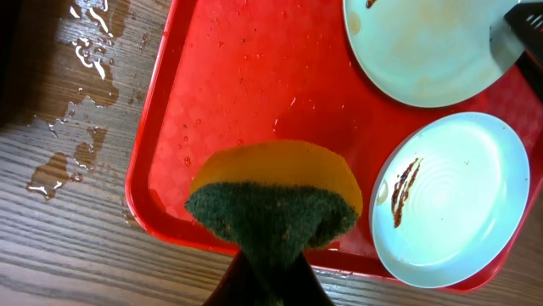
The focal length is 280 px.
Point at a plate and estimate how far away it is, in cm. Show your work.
Location: (450, 198)
Edge pixels: (384, 264), (515, 132)
Apparent span = √((515 − 384)² + (264 − 132)²) = 186 px
Real span ≈ 18.8 cm
Depth = focal length × real span ÷ apparent span = 280 × 18.8 ÷ 186 = 28.3 cm
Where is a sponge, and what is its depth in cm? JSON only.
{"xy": [276, 198], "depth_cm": 7.3}
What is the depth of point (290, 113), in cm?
23.6
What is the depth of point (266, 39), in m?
0.219
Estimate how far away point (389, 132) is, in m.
0.261
